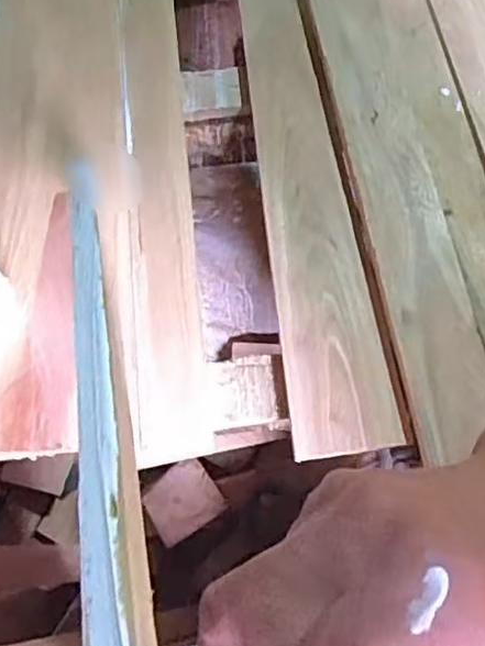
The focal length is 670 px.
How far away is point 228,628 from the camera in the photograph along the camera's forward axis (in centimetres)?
18.3

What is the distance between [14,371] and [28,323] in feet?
0.15

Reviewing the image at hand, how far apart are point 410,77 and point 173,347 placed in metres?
0.37

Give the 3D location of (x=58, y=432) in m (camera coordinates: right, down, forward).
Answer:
(-0.162, 0.096, 0.602)

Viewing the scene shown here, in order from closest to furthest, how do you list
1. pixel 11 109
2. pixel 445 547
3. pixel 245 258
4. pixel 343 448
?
pixel 445 547 < pixel 343 448 < pixel 11 109 < pixel 245 258

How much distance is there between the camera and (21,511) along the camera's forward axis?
1.18 metres

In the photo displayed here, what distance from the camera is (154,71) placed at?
2.272ft

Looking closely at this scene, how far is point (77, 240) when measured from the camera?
0.51 m

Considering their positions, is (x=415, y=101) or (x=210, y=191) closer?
(x=415, y=101)

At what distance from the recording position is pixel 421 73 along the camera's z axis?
68.7cm

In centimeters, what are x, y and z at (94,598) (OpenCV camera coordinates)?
(-6.4, 11.9, 30.2)

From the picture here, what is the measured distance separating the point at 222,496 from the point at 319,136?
732 millimetres

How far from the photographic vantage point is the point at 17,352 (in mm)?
612

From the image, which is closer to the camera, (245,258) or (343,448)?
(343,448)

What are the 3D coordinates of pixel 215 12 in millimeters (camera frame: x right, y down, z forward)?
(-53, -598, 1260)

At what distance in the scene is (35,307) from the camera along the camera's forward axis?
0.63 meters

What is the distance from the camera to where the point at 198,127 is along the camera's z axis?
0.73 m

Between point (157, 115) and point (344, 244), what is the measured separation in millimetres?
232

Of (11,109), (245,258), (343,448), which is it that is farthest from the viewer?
(245,258)

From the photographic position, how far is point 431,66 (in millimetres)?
693

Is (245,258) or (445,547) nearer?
(445,547)

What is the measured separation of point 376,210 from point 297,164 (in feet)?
0.31

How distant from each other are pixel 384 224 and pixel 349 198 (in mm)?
48
